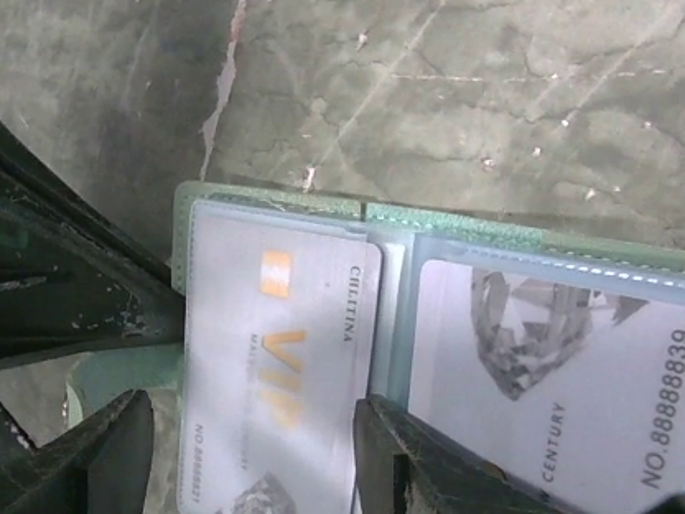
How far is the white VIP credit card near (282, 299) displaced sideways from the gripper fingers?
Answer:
right: 0.4 centimetres
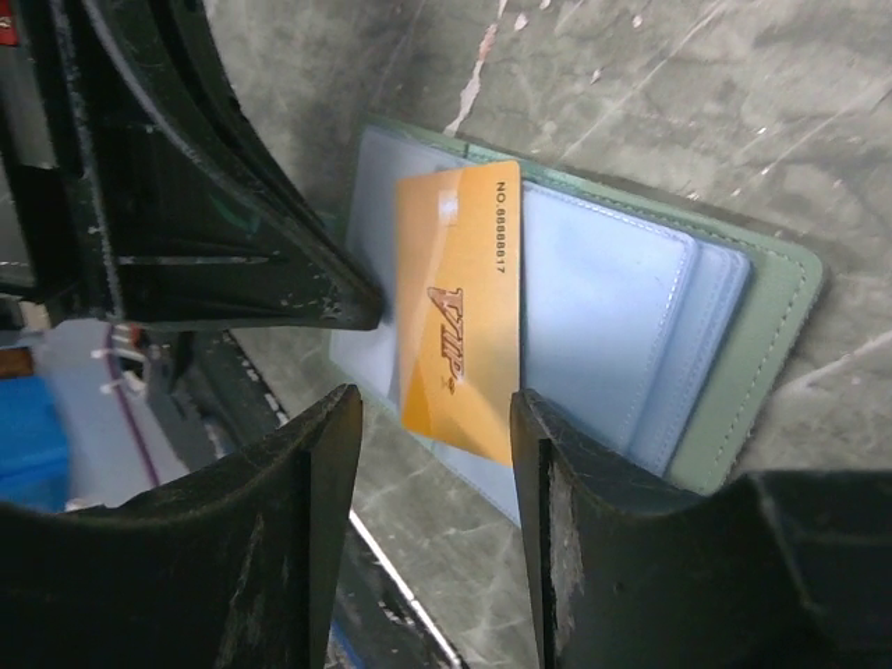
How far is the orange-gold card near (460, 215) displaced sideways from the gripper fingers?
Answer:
right: 0.4 centimetres
